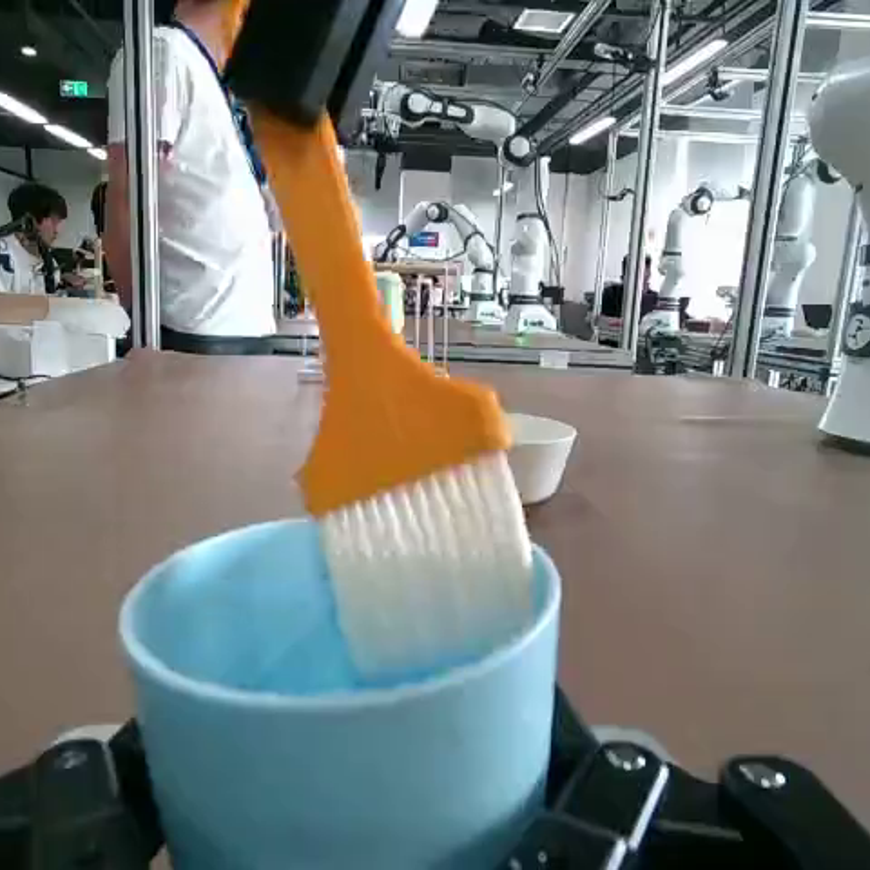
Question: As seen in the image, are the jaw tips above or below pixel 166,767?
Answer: Above.

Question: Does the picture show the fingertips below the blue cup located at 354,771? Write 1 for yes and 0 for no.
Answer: 0.

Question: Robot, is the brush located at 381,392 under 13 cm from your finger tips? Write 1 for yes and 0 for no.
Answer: 1

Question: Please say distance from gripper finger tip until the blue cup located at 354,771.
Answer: About 0.072 m.

